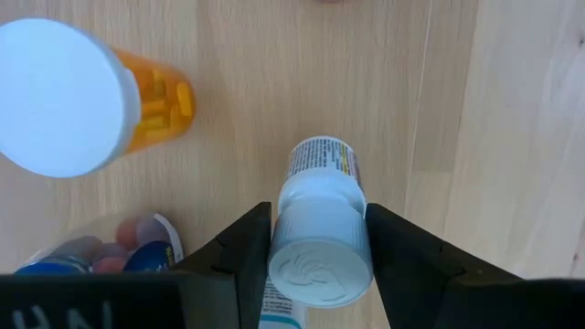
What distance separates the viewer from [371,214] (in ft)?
0.33

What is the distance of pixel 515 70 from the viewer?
18.5 centimetres

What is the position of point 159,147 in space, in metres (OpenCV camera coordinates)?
(-0.074, -0.011, 0.160)

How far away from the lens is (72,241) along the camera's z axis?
0.382 feet

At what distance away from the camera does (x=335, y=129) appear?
0.15 m

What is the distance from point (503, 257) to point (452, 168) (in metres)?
0.08

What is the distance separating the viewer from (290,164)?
136mm

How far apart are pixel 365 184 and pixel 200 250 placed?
4.27 inches

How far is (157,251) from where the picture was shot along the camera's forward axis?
0.454 feet

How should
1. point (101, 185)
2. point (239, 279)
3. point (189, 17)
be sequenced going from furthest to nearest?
point (101, 185) → point (189, 17) → point (239, 279)

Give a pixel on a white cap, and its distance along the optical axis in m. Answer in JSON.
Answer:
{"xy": [64, 100], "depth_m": 0.087}

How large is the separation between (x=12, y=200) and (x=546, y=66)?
0.38 metres

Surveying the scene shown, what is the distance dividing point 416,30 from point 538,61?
0.339 ft

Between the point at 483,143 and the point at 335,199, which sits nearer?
the point at 335,199

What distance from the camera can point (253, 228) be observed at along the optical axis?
0.269ft

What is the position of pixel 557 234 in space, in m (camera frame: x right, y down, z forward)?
(0.185, 0.047, 0.206)

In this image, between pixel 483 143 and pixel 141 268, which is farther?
pixel 483 143

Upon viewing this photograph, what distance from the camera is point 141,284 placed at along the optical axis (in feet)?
0.11
